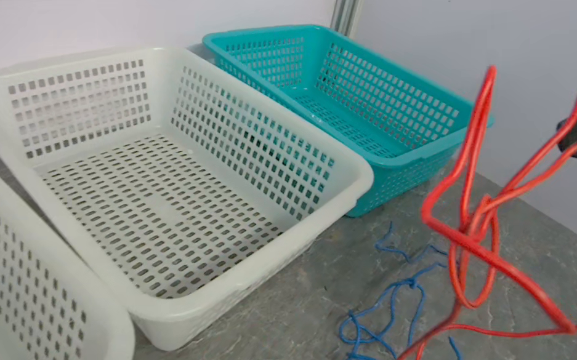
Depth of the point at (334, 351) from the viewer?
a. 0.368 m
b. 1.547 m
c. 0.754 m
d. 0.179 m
a

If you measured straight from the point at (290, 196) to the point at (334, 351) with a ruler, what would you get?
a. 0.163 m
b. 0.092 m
a

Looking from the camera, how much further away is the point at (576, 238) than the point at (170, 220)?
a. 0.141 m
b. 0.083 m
a

